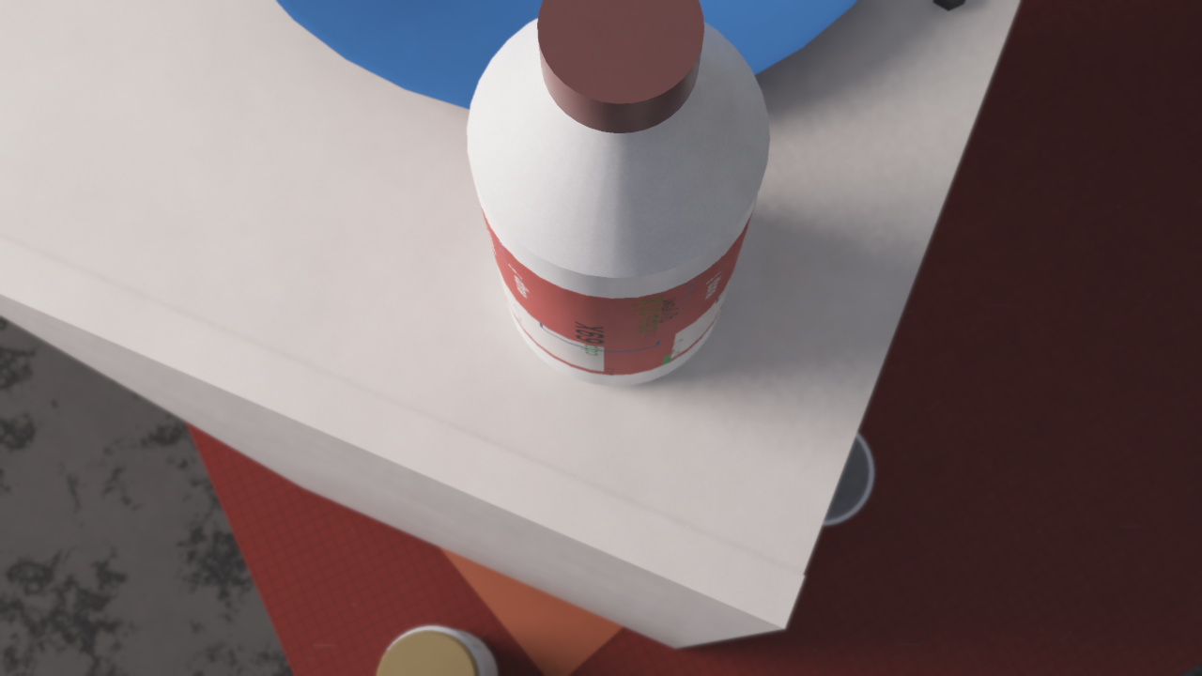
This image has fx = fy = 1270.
The distance from the camera to point x=549, y=524 minus the distance to the bottle at x=617, y=181 comes out to 112 mm.
The distance between the lens and point x=470, y=213 is 383 mm.
Measured from the camera, the closer of point x=515, y=191 and point x=455, y=640 is point x=515, y=191.
The estimated distance from point x=12, y=386 to the bottle at x=617, y=181 is 1677 mm.
Relative to the camera, point x=473, y=84 sits at a depth of 375 mm.
Point x=557, y=144 has a depth from the camera of 247 mm.
Point x=12, y=386 is at a depth of 1719 mm.
